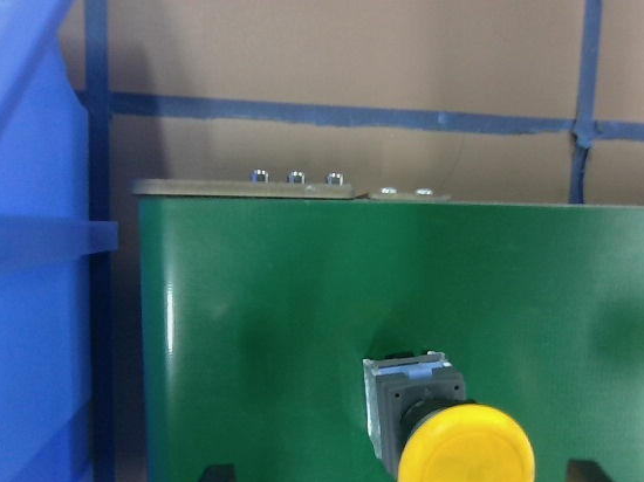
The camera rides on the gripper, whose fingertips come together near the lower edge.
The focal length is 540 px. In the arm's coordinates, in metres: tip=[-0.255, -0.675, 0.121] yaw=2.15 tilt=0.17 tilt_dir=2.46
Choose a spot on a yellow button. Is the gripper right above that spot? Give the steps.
Yellow button: pixel (465, 472)
Where the gripper would land: (396, 477)
Gap right in the image ≈ 0.017 m
Gap up in the image ≈ 0.004 m
Image right, in the arm's axes = (cos(yaw), sin(yaw)) = (cos(2.15), sin(2.15)) = (-0.547, 0.837)
Image up, in the arm's axes = (-sin(yaw), cos(yaw)) = (-0.837, -0.547)
Move = gap right · image right + gap up · image up = 0.017 · (-0.547, 0.837) + 0.004 · (-0.837, -0.547) = (-0.013, 0.012) m
Target = tip + move = (-0.255, -0.675) + (-0.013, 0.012) = (-0.268, -0.663) m
Distance to move = √((-0.013)² + 0.012²) = 0.018 m
Lined up (within 0.02 m)? 0.018 < 0.02, so yes
